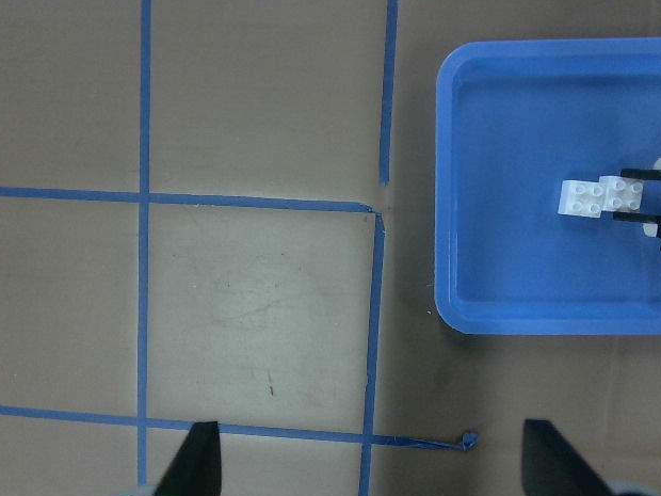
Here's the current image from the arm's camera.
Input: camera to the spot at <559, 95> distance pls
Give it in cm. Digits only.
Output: 46.1
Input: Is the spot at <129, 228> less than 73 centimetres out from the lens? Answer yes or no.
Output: Yes
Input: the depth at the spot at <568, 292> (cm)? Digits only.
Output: 48.1
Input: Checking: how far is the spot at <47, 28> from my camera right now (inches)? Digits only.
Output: 19.5
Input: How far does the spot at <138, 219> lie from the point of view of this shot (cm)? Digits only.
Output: 51.0
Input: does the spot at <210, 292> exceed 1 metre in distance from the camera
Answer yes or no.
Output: No
